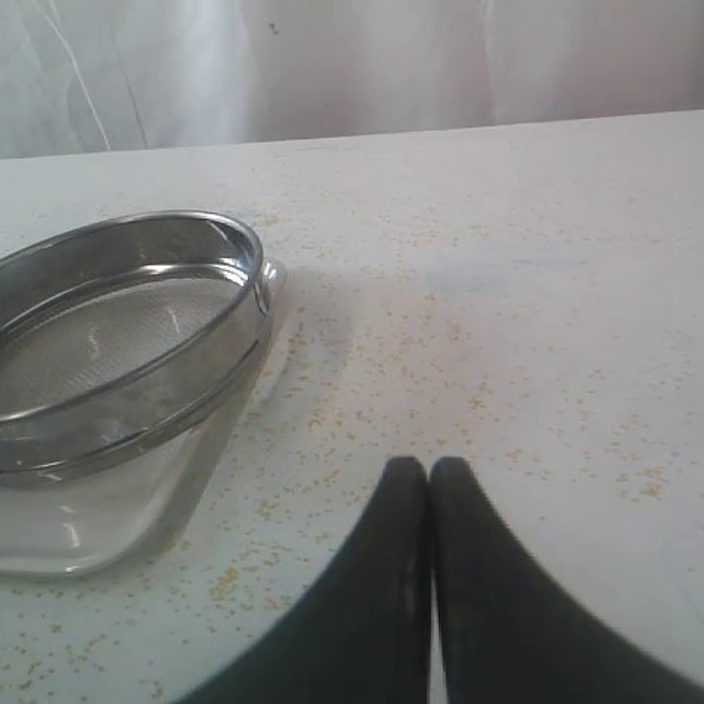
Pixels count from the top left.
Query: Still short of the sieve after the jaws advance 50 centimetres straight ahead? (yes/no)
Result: No.
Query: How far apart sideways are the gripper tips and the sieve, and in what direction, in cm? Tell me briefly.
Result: Compared with the fingertips, the sieve sits off to the side by 19.4 centimetres left.
